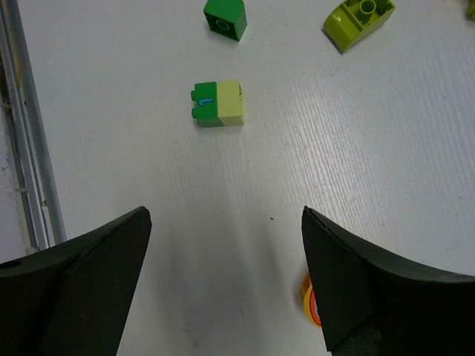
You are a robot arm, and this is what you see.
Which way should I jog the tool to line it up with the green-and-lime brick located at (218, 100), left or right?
Left
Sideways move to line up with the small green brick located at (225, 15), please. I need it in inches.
Left: 0.2 inches
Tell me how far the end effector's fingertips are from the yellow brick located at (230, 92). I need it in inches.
5.2 inches
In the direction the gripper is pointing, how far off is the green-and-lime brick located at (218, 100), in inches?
5.0 inches
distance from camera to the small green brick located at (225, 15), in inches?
9.8 inches
